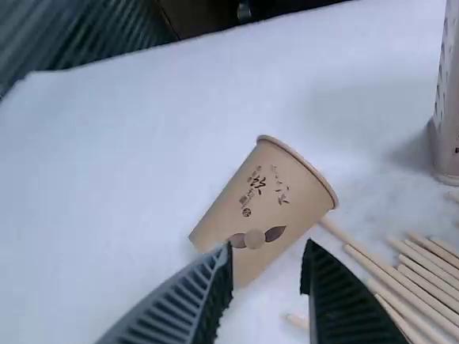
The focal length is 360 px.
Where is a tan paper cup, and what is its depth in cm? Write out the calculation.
Location: (277, 195)
Edges: (228, 182), (292, 243)
Size in pixels = √((292 - 228)² + (243 - 182)²) = 88 px
True size ≈ 5.2 cm
Depth = focal length × true size / size in pixels = 360 × 5.2 / 88 = 21.3 cm
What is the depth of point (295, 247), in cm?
23.7
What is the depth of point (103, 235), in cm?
28.9
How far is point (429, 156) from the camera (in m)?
0.246
